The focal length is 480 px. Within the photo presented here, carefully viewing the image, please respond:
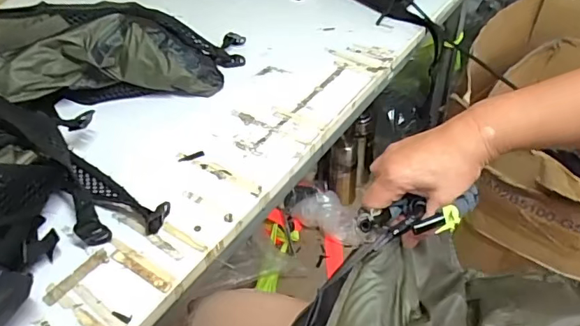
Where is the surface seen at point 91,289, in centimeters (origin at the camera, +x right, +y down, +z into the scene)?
(-18.4, 11.7, 45.0)

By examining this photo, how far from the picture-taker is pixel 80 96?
2.105ft

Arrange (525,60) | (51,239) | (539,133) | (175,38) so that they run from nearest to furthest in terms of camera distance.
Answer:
(539,133) < (51,239) < (175,38) < (525,60)

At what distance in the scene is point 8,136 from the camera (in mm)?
488

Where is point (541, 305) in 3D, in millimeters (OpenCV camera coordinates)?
(221, 125, 452)

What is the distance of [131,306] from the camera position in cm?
43.8

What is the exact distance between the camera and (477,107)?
1.432 ft

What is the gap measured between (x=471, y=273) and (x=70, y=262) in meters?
0.428

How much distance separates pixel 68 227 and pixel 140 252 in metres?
0.088

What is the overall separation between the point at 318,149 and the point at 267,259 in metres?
0.505

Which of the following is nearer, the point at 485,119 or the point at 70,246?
the point at 485,119

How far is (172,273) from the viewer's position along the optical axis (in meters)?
0.462

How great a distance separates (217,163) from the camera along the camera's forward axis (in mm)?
567

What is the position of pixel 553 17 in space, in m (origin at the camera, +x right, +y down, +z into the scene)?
(0.663, -0.369, 1.228)

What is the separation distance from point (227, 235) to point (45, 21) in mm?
377

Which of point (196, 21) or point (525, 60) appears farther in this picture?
point (525, 60)

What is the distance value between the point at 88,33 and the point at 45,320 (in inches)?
13.95

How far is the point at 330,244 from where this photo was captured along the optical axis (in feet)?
3.801

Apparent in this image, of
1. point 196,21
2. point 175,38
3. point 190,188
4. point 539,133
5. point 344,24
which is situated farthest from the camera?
point 196,21

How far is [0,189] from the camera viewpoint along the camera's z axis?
0.416 metres

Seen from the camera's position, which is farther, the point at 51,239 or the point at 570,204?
the point at 570,204

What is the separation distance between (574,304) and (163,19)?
57.0 centimetres

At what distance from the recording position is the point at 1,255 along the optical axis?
411 millimetres
